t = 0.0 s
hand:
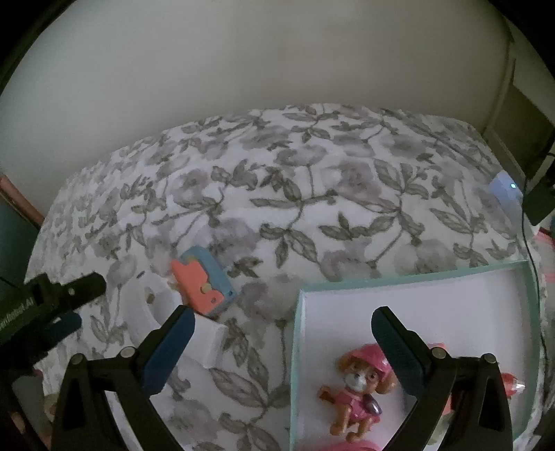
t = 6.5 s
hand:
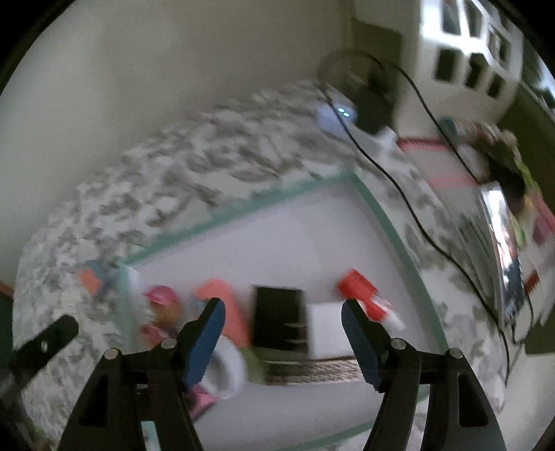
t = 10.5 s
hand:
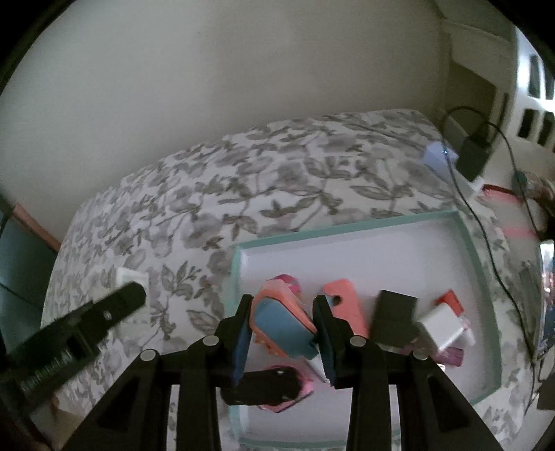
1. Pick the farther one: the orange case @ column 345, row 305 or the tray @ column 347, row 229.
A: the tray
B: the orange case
A
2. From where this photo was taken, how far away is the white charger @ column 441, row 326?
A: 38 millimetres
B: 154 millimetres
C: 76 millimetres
B
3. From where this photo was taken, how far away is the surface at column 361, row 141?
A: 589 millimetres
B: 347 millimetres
B
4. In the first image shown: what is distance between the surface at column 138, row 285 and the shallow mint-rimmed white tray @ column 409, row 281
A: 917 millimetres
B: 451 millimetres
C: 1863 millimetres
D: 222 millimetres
D
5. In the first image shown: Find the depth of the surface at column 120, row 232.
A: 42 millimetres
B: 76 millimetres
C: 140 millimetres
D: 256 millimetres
D
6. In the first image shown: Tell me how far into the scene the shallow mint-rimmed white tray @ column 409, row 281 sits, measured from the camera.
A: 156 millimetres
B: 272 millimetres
A
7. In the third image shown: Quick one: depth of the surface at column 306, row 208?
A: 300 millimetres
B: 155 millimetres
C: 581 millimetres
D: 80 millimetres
A
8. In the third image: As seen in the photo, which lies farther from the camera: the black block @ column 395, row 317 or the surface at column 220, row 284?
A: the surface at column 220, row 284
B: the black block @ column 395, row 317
A
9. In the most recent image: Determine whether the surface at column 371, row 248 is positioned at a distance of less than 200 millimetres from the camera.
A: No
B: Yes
A
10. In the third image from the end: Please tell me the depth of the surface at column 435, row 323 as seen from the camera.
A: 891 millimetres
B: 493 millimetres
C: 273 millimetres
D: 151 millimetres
D
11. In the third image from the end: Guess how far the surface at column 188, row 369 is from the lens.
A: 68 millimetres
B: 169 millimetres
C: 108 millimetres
B
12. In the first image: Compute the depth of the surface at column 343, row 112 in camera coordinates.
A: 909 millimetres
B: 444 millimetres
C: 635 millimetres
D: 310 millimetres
D
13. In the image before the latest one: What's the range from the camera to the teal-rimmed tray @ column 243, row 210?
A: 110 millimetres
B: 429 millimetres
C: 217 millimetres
C
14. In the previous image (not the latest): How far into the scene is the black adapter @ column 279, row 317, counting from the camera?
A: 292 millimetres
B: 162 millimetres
B
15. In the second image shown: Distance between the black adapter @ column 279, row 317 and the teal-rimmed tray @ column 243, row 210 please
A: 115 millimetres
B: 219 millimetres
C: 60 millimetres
A
